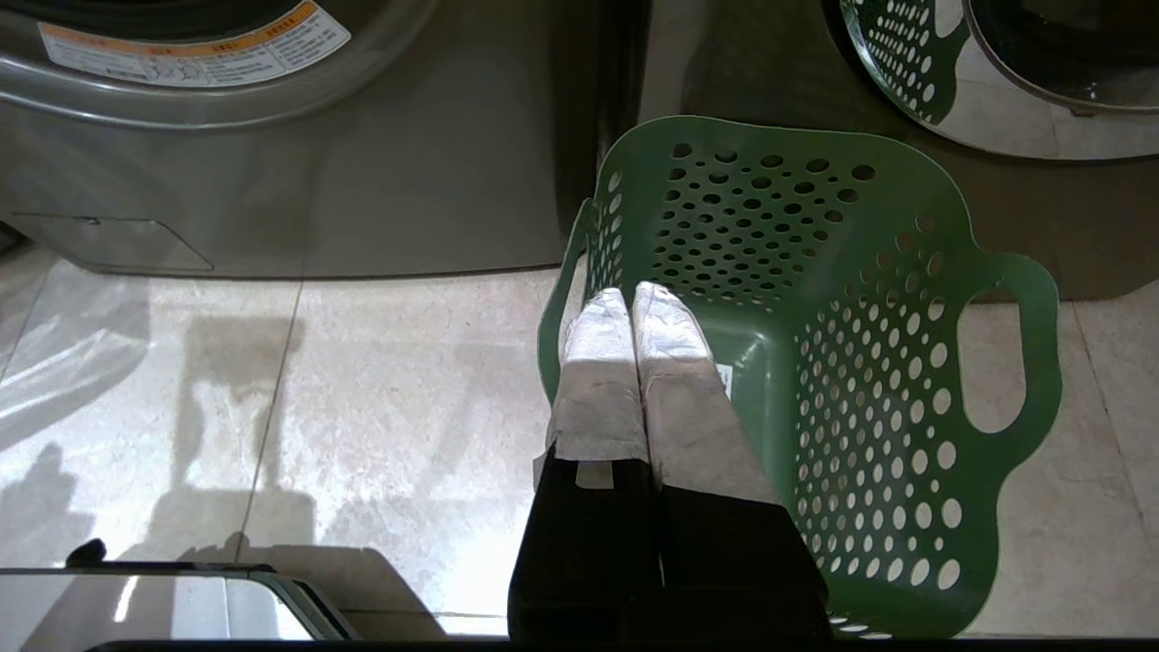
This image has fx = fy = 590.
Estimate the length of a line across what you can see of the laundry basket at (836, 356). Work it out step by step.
Actual span ≈ 34.7 cm
Endpoints: (599, 169), (1002, 487)
Span in the image = √((1002 - 599)² + (487 - 169)²) = 513 px
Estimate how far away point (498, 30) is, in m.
0.42
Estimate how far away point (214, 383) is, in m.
0.70
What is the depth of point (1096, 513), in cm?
64.6
